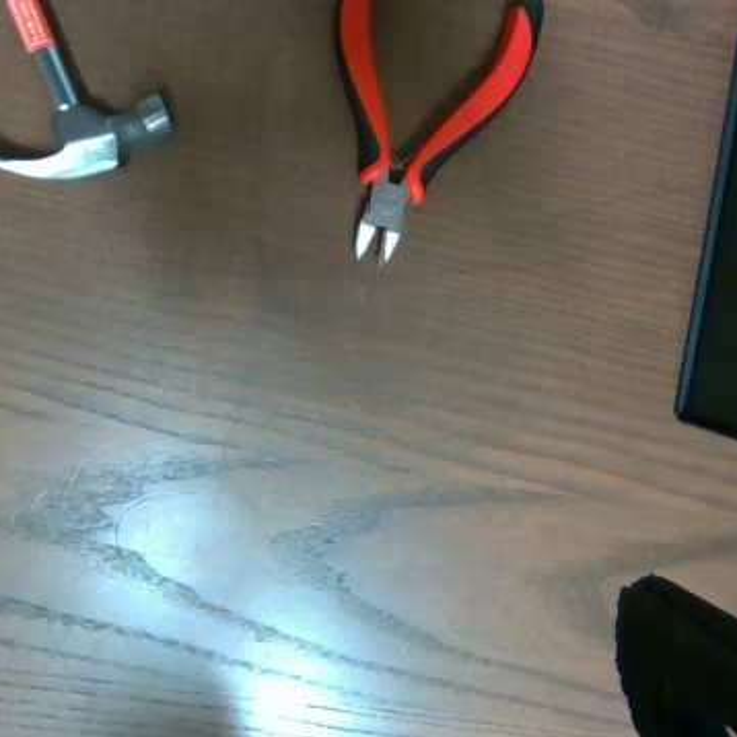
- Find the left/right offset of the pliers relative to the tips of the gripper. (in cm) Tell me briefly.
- Best guess: 3.5cm to the right.
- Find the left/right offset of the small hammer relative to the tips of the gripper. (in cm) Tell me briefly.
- Best guess: 6.7cm to the left.
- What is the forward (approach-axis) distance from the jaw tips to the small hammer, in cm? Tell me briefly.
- Estimated 16.5cm.
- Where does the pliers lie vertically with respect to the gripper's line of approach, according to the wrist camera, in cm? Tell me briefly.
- 3.0cm up.
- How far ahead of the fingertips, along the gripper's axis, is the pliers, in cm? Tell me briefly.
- Roughly 17.3cm ahead of the tips.
